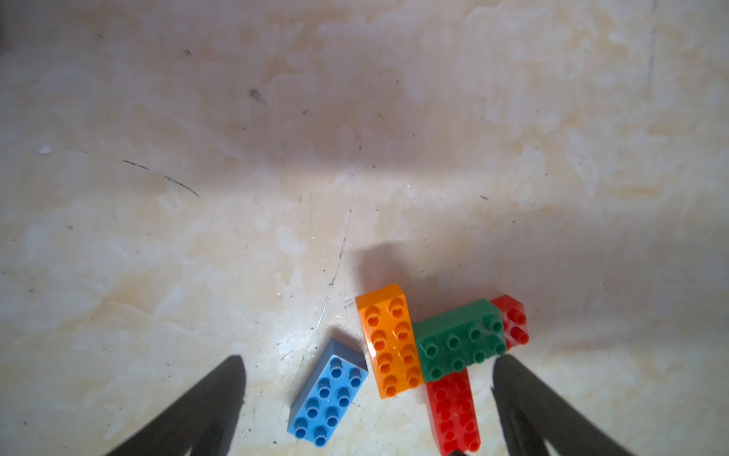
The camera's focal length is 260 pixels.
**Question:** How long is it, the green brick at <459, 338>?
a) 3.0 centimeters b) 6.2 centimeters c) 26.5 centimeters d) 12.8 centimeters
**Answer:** b

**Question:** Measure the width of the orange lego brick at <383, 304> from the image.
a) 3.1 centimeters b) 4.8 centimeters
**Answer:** a

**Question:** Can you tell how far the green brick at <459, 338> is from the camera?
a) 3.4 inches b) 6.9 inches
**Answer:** b

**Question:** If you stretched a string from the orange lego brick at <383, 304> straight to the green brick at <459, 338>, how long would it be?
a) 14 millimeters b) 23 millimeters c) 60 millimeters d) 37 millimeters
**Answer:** c

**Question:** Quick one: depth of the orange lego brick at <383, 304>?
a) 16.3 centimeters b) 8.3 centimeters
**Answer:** a

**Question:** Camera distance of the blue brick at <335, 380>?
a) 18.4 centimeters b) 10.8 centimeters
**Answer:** a

